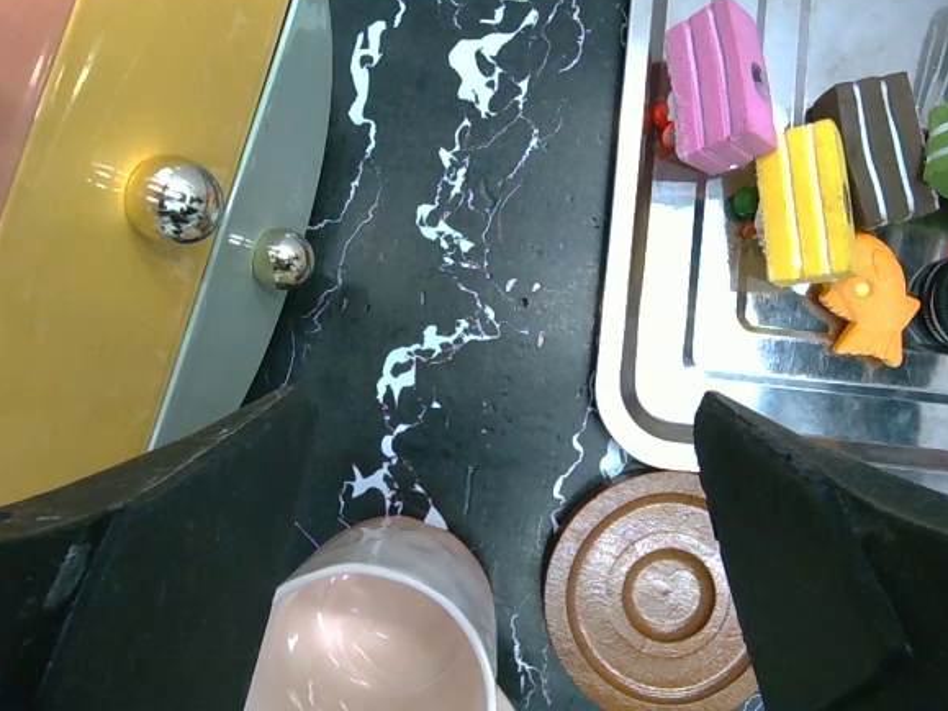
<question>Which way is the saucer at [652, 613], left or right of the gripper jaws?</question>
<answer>right</answer>
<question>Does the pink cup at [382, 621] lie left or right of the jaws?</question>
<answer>left</answer>
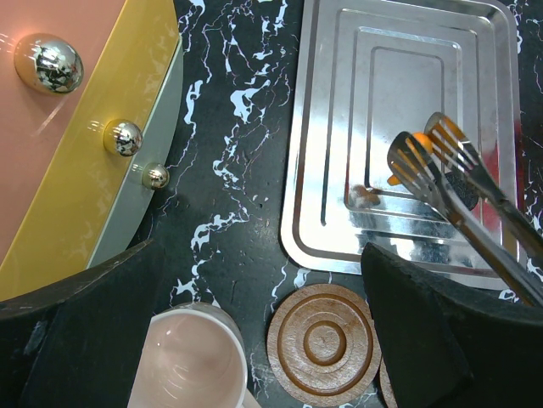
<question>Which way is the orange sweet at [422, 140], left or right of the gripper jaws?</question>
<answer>right</answer>
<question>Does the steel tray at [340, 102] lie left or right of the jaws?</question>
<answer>right</answer>
